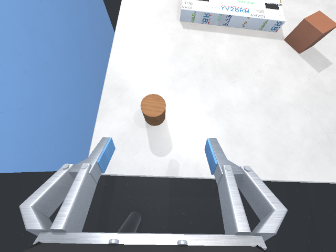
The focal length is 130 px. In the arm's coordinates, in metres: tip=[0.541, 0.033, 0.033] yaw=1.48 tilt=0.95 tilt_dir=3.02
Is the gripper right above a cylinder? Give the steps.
Cylinder: at (154, 109)
Going straight down, the gripper lands at: (160, 152)
Error right in the image ~ -0.010 m
Error up in the image ~ 0.057 m
Image right, in the arm's axes = (cos(yaw), sin(yaw)) = (cos(1.48), sin(1.48)) = (0.091, 0.996)
Image up, in the arm's axes = (-sin(yaw), cos(yaw)) = (-0.996, 0.091)
Move = error right * image right + error up * image up = -0.010 * (0.091, 0.996) + 0.057 * (-0.996, 0.091) = (-0.058, -0.005) m
New position = tip + move = (0.541, 0.033) + (-0.058, -0.005) = (0.483, 0.028) m
Length of the move = sqrt((-0.058)**2 + (-0.005)**2) = 0.058 m
Lined up (within 0.02 m)? 0.058 >= 0.02, so no
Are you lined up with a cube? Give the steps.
Cube: at (310, 31)
Going straight down, the gripper lands at: (160, 152)
Error right in the image ~ 0.294 m
Error up in the image ~ 0.237 m
Image right, in the arm's axes = (cos(yaw), sin(yaw)) = (cos(1.48), sin(1.48)) = (0.091, 0.996)
Image up, in the arm's axes = (-sin(yaw), cos(yaw)) = (-0.996, 0.091)
Move = error right * image right + error up * image up = 0.294 * (0.091, 0.996) + 0.237 * (-0.996, 0.091) = (-0.209, 0.314) m
New position = tip + move = (0.541, 0.033) + (-0.209, 0.314) = (0.332, 0.347) m
Length of the move = sqrt((-0.209)**2 + 0.314**2) = 0.377 m
Lined up (within 0.02 m)? 0.377 >= 0.02, so no
